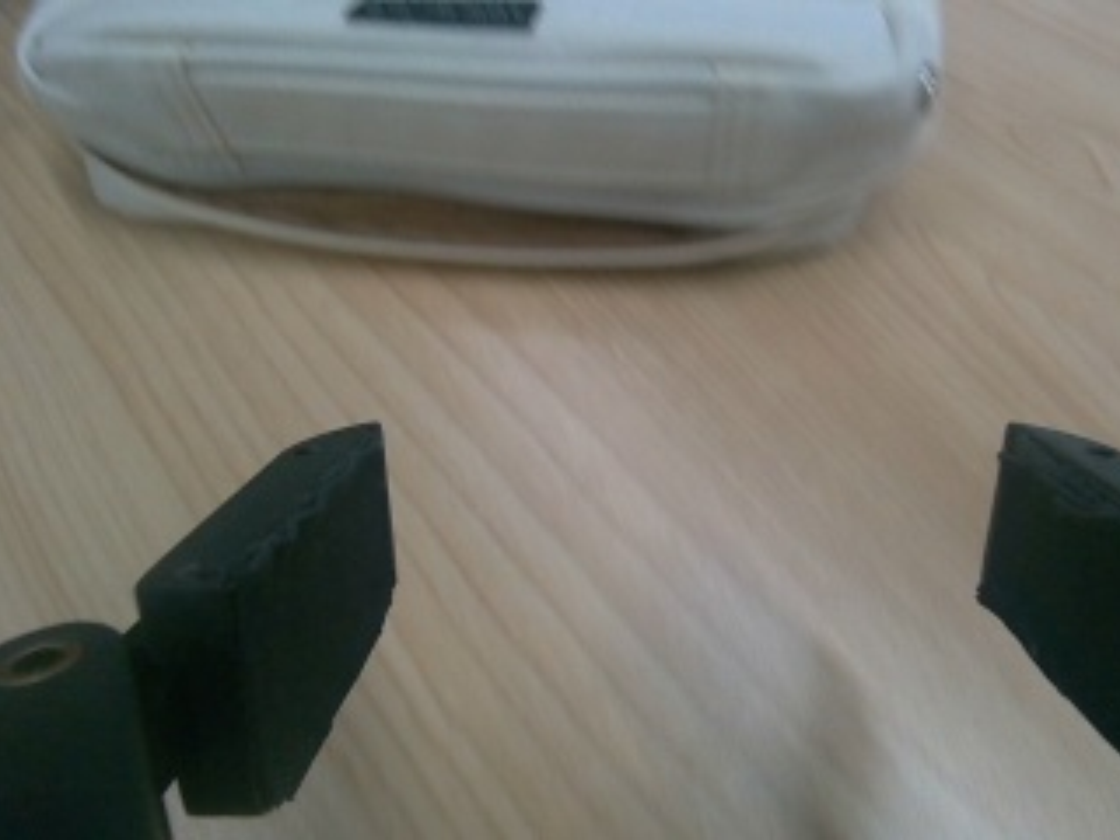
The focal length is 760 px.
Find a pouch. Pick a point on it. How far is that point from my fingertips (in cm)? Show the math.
Where the fingertips would meet: pixel (681, 463), depth ≈ 11.2 cm
Pouch: pixel (481, 106), depth ≈ 16.3 cm
Ahead = object depth - fingertip depth = 16.3 - 11.2 = 5.1 cm
Right of the fingertips ≈ -3.9 cm
Down from the fingertips ≈ -7.3 cm
Straight-line distance = sqrt(ahead^2 + right^2 + down^2) = sqrt(5.1^2 + (-3.9)^2 + (-7.3)^2) = 9.7 cm
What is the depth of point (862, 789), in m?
0.128
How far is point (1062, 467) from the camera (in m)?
0.083
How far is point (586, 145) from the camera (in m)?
0.166
